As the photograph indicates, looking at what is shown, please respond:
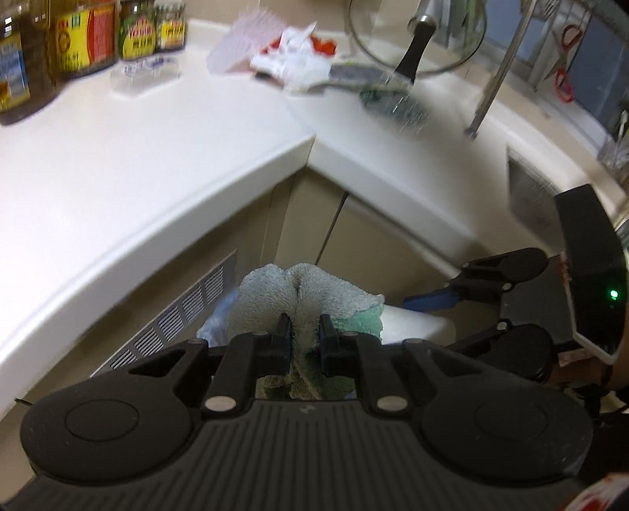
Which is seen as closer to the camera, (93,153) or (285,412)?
(285,412)

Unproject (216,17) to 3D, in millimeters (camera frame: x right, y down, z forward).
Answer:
(-161, -417, 383)

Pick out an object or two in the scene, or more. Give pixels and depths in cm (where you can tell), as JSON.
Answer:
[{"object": "white L-shaped counter", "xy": [117, 165], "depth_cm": 19.5}, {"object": "tube", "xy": [413, 324]}, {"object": "small clear box", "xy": [145, 72]}, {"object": "glass lid", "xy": [416, 35]}, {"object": "grey-green fluffy cloth", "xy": [302, 295]}]

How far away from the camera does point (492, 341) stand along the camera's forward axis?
157mm

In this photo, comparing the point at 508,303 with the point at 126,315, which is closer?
the point at 508,303

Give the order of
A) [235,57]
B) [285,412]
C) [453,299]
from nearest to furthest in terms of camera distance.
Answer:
1. [285,412]
2. [453,299]
3. [235,57]

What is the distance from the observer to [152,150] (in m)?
0.215

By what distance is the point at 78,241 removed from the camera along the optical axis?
144 millimetres

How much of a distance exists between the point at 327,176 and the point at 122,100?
0.274 m

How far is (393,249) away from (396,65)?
1.857 ft

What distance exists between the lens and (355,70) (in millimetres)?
384

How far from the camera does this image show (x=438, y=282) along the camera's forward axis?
1.094 feet

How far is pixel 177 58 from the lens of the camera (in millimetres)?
390

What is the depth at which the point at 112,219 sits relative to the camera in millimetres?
161

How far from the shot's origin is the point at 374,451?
1.76 inches

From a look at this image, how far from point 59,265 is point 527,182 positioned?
0.671 m

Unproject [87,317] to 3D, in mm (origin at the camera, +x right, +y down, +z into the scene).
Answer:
(-130, 40, 135)

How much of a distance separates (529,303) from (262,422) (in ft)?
0.646
